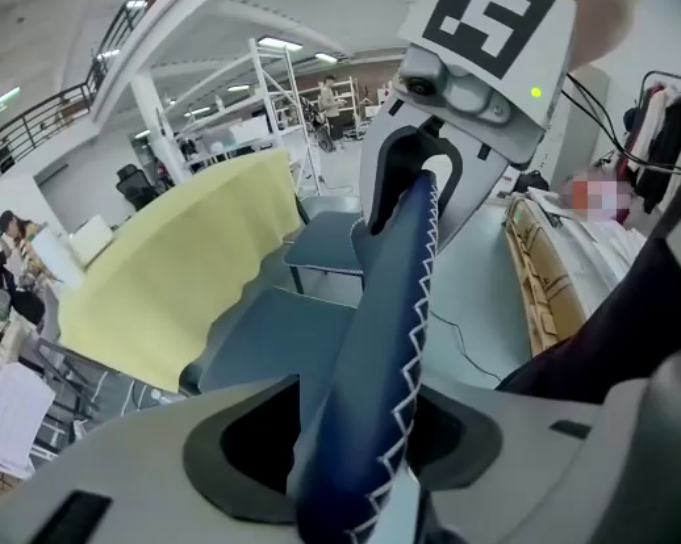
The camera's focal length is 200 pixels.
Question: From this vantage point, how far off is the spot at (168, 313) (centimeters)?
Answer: 50.7 cm

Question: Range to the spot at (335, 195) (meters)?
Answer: 2.834 m

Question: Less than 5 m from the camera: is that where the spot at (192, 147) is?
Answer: Yep

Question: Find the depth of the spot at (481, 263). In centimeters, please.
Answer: 116.7 cm

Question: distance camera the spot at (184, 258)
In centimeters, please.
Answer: 54.4 cm

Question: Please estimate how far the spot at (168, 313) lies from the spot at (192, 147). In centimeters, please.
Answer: 337.1 cm

